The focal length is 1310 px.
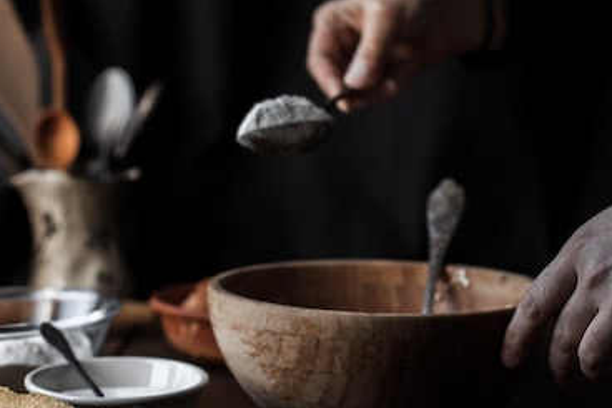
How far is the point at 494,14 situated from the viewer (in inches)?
55.2

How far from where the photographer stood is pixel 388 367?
0.90 metres

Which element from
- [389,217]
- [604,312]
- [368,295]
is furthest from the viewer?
[389,217]

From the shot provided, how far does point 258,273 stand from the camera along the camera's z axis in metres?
1.10

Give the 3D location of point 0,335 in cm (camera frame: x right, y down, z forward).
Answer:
(-25, 11, 111)

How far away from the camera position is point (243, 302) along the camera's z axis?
3.10ft

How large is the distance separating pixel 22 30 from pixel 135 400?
3.16 ft

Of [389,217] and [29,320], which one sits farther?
[389,217]

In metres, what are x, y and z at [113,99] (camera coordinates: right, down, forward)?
(-0.25, -0.14, 1.73)

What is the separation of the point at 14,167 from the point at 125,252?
0.17 metres

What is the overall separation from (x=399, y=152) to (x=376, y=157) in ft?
0.11

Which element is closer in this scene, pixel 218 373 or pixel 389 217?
pixel 218 373

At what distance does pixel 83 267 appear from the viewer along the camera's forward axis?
1567 mm

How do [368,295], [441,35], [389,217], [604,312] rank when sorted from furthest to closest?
1. [389,217]
2. [441,35]
3. [368,295]
4. [604,312]

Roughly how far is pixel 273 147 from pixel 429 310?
19 cm

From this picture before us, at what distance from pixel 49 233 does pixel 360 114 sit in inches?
18.5

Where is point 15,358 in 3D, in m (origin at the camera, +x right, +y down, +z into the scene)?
(-0.24, 0.13, 1.09)

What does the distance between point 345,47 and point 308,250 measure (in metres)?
0.52

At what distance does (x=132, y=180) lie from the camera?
1.65 meters

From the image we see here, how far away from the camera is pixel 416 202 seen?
177 cm

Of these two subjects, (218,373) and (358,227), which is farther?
(358,227)

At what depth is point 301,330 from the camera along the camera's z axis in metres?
0.91

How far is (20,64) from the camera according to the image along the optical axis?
68.7 inches
